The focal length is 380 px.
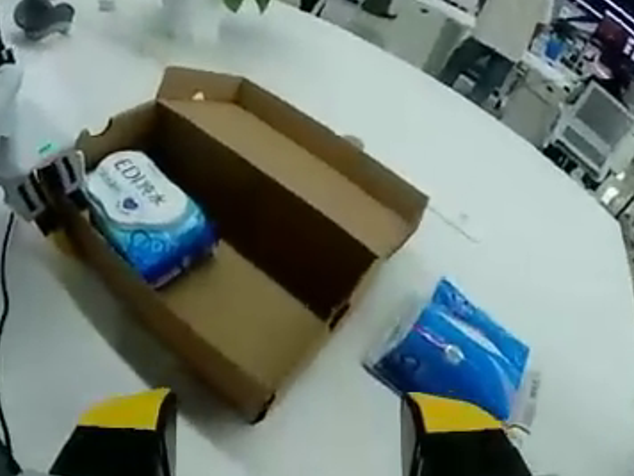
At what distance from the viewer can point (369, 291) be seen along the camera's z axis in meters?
0.400

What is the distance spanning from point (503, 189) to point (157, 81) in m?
0.662

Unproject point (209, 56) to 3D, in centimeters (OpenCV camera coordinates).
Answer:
(-20.6, -36.0, 65.8)

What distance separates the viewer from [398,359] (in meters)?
0.320

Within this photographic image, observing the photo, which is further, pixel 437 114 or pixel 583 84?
pixel 583 84

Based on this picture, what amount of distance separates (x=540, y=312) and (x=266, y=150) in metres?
0.439

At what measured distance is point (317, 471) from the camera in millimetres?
260

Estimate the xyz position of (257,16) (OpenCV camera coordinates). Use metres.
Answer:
(-0.154, -0.618, 0.912)

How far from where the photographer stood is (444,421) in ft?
0.293

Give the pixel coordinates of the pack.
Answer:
[143, 216]

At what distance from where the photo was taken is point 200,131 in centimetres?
34.7

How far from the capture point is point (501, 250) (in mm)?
534

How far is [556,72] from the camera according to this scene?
279.0 centimetres

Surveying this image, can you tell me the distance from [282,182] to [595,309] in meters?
0.600

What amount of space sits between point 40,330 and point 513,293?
56.3 cm

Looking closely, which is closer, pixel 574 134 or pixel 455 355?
pixel 455 355

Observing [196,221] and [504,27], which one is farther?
[504,27]

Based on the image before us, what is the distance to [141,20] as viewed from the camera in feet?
2.350
